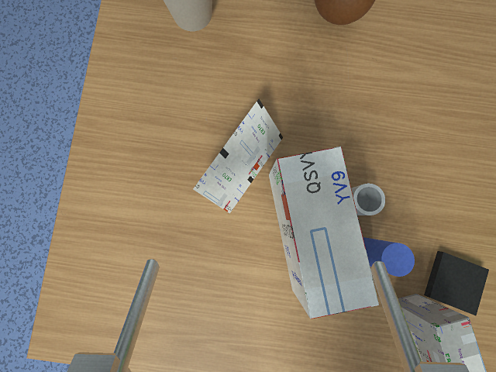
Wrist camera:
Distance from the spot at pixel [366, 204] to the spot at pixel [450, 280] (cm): 11
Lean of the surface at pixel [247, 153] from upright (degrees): 32
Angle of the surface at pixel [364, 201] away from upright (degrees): 89
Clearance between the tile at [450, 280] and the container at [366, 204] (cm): 9
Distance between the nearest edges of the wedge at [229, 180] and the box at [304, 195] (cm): 1
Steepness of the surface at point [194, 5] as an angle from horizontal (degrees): 83
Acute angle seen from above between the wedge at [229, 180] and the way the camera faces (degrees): 33
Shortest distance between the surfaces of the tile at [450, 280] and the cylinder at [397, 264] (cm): 6
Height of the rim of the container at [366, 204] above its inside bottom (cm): 3
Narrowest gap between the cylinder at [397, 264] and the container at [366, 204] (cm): 2
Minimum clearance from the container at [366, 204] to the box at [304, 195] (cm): 2
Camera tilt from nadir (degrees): 7
